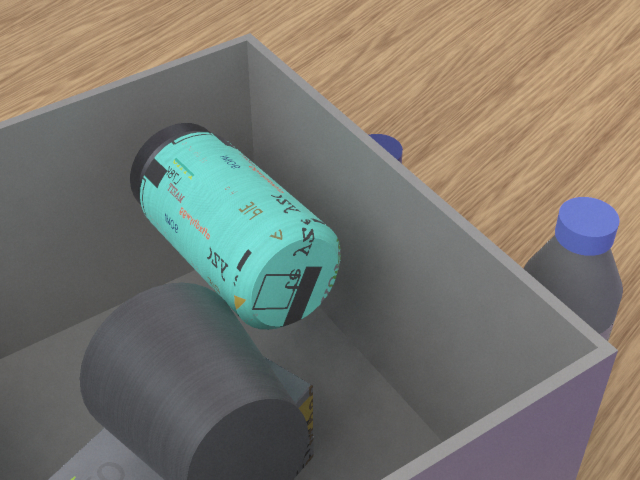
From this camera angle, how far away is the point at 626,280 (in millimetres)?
681

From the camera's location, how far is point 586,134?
0.799 m

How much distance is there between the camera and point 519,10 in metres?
0.938

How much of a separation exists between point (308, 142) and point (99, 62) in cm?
36.9

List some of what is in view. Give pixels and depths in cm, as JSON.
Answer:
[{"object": "jar", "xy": [235, 225], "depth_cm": 48.0}]

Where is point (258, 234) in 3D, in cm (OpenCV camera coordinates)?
(-2.9, -0.3, 47.0)

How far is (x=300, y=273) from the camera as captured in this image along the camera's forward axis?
1.591 feet

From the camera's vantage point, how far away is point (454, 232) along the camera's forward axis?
47.8 centimetres

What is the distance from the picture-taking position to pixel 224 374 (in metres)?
0.420

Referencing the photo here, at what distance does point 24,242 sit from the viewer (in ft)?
1.910

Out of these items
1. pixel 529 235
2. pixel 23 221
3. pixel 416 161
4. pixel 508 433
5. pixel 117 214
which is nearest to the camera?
pixel 508 433

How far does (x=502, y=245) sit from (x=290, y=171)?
0.600 feet

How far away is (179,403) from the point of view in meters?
0.414

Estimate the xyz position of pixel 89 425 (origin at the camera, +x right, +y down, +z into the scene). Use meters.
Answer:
(-0.138, 0.111, 0.590)

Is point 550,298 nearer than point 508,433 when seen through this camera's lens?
No

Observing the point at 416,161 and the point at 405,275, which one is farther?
the point at 416,161

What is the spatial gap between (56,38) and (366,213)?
18.74 inches

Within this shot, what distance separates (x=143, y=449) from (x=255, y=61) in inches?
10.19
